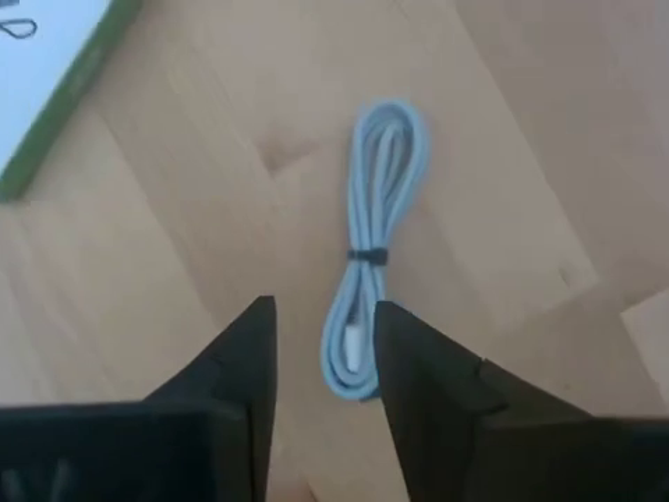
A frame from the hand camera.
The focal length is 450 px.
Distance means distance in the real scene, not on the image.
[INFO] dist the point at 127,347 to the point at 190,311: 2.8 centimeters
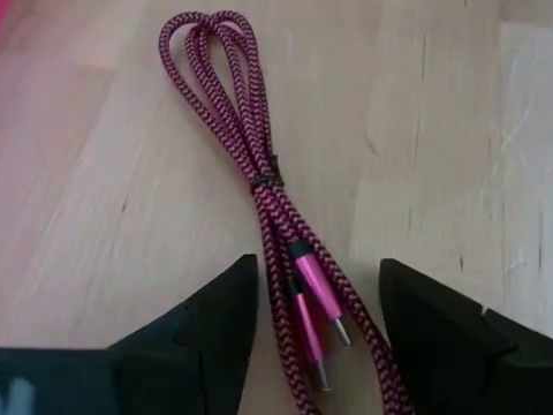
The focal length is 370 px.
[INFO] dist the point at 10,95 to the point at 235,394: 11.8 centimeters
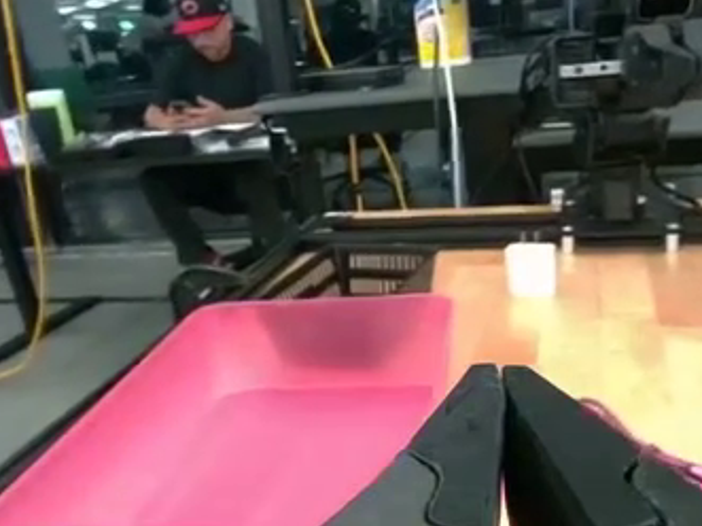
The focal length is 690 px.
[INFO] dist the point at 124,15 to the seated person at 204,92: 115.6 centimeters
